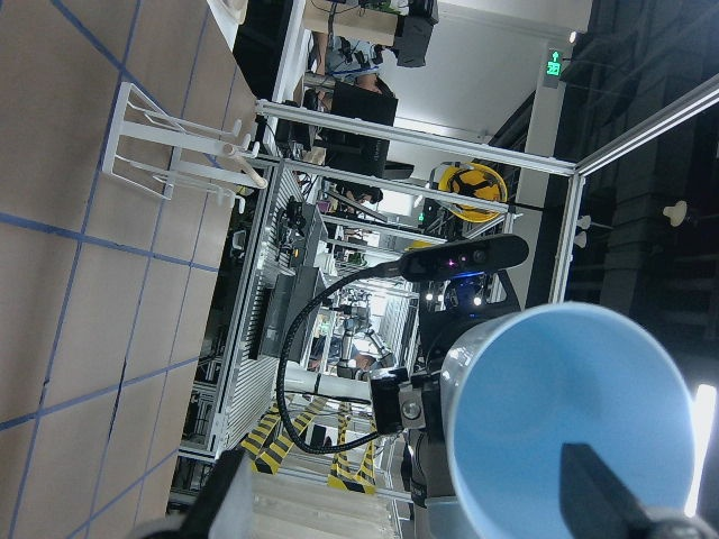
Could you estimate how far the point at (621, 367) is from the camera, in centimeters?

21.3 centimeters

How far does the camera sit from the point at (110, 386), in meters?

0.894 meters

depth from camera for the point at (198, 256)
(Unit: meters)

1.215 meters

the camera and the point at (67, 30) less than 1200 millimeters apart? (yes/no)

yes

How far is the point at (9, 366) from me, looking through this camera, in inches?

23.9 inches

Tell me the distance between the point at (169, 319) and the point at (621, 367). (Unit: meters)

1.042 meters

